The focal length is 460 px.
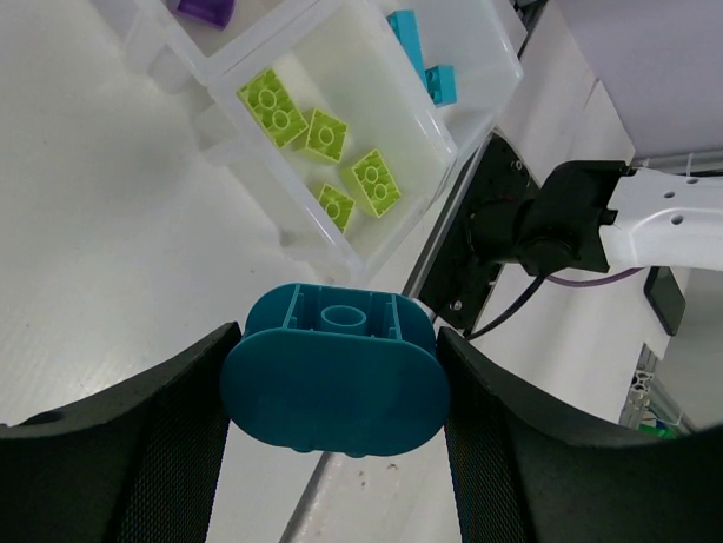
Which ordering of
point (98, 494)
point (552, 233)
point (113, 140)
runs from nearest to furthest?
point (98, 494) < point (113, 140) < point (552, 233)

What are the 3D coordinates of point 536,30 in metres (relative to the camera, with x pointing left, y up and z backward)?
(-0.197, 0.272, -0.520)

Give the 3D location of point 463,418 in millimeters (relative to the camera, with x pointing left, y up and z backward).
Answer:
(-24, -35, -110)

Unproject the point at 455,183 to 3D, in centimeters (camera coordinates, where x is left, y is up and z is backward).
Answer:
(-9.4, 8.9, -46.5)

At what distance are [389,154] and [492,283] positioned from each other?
0.21m

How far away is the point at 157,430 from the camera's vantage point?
3.34 inches

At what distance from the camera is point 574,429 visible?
0.232ft

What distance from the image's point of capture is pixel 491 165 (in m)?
0.48

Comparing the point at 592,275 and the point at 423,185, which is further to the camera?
the point at 592,275

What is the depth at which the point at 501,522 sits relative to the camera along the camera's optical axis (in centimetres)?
8.3

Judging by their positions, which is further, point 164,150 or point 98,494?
point 164,150

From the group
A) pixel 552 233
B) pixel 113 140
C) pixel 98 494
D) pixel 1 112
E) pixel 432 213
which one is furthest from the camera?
pixel 432 213

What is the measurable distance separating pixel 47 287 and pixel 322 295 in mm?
210

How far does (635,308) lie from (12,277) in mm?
787

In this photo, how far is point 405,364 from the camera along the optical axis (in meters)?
0.11

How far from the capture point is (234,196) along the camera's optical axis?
0.33 m

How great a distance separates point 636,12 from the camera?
1.651 feet

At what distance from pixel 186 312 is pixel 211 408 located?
0.21 meters

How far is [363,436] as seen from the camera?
0.390 ft

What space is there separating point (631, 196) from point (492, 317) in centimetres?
21.9

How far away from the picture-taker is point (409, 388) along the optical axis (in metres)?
0.12

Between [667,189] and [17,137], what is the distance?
1.343 feet

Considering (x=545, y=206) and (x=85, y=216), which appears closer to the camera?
(x=85, y=216)
